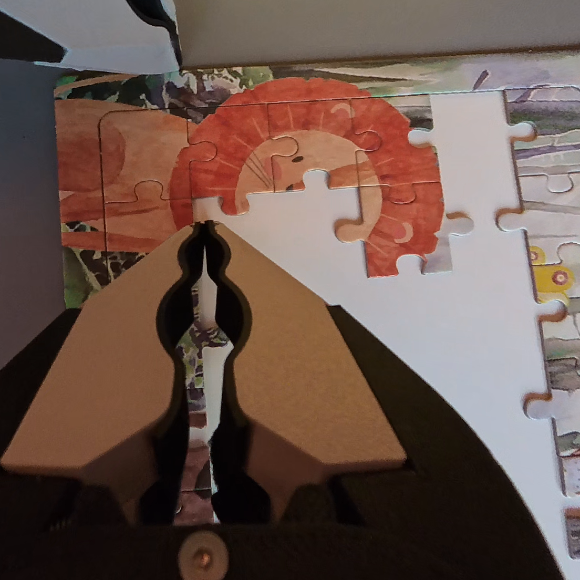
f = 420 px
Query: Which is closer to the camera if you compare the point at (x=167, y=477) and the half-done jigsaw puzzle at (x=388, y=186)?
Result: point at (x=167, y=477)
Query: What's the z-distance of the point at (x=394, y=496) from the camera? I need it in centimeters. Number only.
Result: 6.6
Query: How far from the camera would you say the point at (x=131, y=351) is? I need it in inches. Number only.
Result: 3.2
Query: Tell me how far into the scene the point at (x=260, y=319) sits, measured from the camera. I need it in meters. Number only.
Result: 0.094
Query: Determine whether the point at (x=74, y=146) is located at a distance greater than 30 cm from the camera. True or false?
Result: false
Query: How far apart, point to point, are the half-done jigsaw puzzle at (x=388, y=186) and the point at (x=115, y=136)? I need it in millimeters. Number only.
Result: 104
